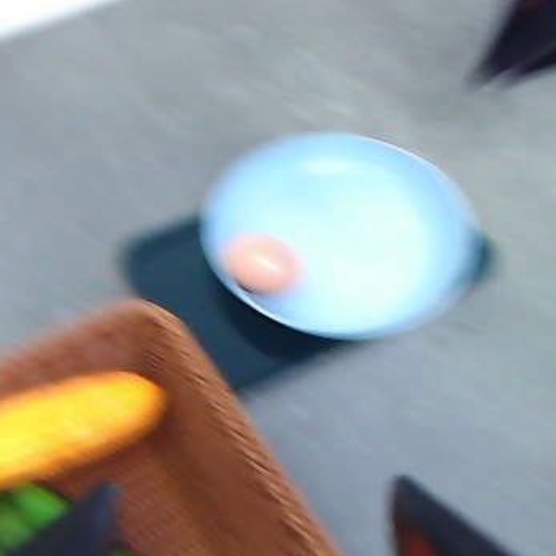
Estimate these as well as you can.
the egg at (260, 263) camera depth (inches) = 21.4
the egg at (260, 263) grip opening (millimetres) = 57
